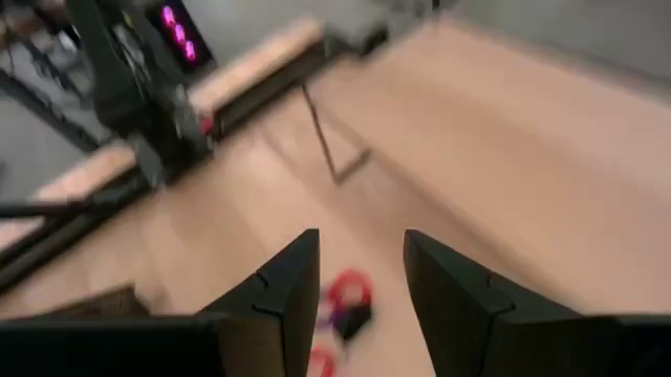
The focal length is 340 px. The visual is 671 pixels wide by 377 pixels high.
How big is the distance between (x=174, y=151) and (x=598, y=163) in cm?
54.3

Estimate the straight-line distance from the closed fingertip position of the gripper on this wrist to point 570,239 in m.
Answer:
0.195

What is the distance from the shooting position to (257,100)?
614 mm

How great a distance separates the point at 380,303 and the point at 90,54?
1.547ft

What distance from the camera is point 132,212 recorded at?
55.1 cm

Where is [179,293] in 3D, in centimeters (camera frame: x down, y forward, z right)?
(14.2, 44.8, -20.3)

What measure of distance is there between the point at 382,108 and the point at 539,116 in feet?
0.458

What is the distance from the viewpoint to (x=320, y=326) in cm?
38.3

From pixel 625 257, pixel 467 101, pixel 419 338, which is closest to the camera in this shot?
pixel 625 257

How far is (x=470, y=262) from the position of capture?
0.264 feet

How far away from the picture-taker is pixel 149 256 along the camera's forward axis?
494 mm

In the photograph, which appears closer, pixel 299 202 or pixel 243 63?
pixel 299 202

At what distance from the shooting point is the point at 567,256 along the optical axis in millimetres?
225

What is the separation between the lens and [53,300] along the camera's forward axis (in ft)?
1.608

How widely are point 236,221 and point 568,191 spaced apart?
40.0 cm

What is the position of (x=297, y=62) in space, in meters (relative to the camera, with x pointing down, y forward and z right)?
(-0.237, 0.650, -0.070)

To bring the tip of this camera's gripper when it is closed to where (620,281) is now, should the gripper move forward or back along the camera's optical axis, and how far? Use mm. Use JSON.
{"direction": "forward", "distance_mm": 101}

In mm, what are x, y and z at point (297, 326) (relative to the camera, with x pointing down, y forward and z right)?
(29, 70, -8)

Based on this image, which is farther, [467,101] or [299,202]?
[299,202]

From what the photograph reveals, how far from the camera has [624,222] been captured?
0.750 ft

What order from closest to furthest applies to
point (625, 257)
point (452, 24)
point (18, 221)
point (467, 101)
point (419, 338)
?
1. point (625, 257)
2. point (467, 101)
3. point (419, 338)
4. point (452, 24)
5. point (18, 221)

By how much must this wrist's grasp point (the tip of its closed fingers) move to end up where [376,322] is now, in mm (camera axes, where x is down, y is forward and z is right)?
(130, 264, 37)

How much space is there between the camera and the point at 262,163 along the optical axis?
0.543 metres

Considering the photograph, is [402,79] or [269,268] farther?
[402,79]

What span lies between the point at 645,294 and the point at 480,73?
0.226m

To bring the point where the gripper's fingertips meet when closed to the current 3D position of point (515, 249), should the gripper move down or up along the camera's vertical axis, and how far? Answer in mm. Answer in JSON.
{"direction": "down", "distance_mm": 26}

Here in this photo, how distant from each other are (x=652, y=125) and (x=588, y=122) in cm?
4.1
